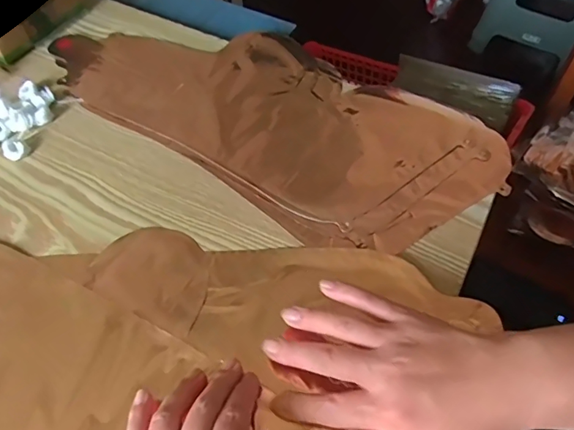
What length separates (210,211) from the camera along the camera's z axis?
41.1 centimetres

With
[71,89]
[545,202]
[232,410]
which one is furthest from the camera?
[545,202]

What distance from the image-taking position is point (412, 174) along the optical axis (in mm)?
428

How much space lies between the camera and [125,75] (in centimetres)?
51.0

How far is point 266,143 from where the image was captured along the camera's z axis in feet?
1.471

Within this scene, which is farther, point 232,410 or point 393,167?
point 393,167

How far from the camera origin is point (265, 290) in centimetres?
36.7

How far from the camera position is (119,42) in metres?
0.543

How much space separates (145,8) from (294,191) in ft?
1.183

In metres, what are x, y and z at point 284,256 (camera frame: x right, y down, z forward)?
(-0.002, 0.034, 0.382)

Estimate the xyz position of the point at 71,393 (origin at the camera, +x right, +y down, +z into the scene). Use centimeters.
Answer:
(-14.9, 12.4, 32.8)

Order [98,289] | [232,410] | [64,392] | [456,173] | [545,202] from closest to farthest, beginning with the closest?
1. [232,410]
2. [64,392]
3. [98,289]
4. [456,173]
5. [545,202]

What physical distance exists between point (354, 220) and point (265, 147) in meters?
0.113

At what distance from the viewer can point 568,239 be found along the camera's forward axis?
712 millimetres

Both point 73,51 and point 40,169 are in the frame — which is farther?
point 73,51

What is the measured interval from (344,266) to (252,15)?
38.5cm

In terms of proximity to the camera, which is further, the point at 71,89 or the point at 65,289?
the point at 71,89

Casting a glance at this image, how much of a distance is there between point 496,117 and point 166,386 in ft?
2.150

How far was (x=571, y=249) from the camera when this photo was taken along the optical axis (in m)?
0.691

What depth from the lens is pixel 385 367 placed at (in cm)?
28.0

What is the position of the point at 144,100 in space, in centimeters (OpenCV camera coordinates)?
(-14.8, -11.9, 48.9)

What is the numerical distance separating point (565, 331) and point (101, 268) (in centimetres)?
33.2

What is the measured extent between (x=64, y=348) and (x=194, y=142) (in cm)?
21.5
